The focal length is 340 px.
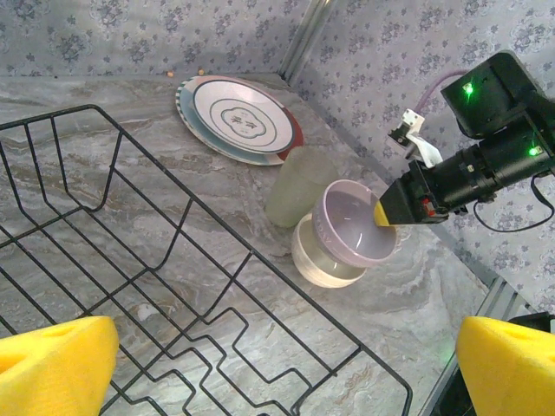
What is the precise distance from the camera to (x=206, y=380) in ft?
1.167

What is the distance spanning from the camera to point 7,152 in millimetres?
422

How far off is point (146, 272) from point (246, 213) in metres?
0.180

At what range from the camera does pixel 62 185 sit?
42.7cm

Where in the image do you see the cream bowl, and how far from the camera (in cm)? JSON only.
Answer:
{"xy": [325, 264], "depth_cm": 44.5}

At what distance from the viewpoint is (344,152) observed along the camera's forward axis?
78.2cm

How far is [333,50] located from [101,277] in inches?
29.62

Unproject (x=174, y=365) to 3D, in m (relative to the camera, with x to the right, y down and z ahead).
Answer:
(-0.111, 0.163, 0.351)

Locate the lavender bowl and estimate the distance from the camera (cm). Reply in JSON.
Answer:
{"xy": [355, 235], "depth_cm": 45.7}

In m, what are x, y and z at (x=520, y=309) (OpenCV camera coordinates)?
(0.486, 0.206, 0.685)

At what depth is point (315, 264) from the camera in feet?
1.451

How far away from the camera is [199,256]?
1.466ft

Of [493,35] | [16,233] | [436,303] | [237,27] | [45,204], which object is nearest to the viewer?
[16,233]

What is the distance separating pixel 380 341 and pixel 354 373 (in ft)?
0.237

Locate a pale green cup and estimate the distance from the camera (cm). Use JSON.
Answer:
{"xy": [299, 185], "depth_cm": 47.8}

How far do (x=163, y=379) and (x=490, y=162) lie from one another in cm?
39.5

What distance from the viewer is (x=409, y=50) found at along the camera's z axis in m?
0.735

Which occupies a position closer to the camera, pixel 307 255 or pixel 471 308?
pixel 307 255

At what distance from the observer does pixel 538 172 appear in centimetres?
32.9

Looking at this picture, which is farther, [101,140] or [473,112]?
[101,140]
